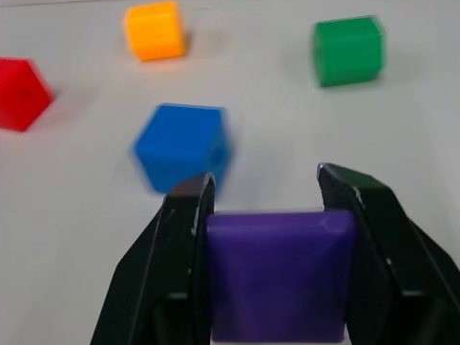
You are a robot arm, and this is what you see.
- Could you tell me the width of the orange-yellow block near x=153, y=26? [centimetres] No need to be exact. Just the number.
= 4
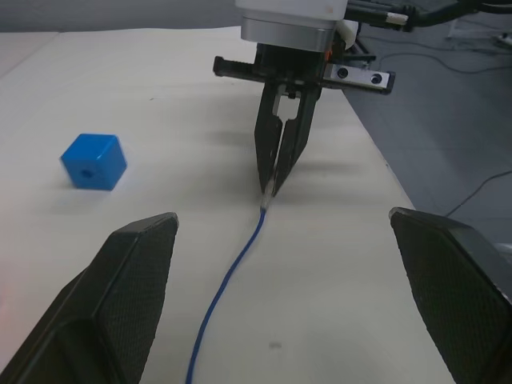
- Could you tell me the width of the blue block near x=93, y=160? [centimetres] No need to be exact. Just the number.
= 4
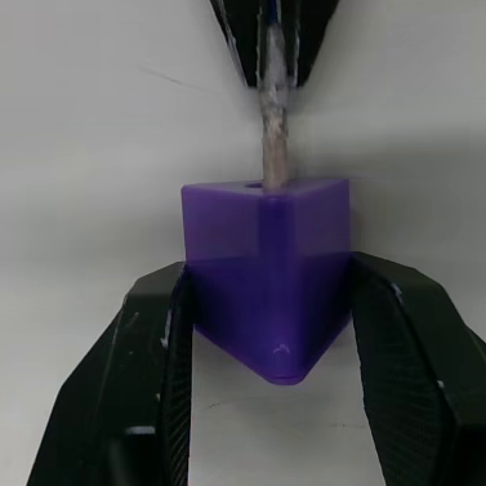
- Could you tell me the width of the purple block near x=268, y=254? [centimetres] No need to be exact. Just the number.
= 3
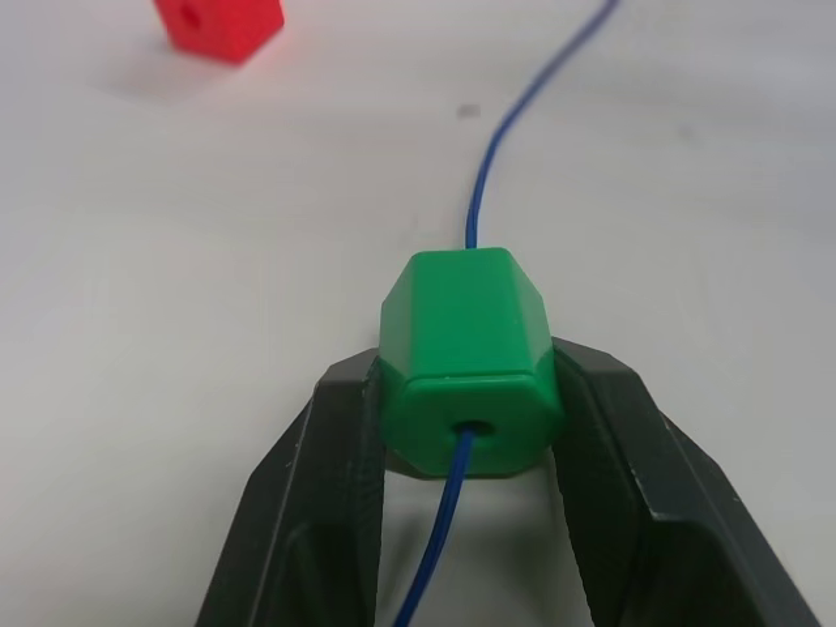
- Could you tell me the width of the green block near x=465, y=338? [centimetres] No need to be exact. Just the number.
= 3
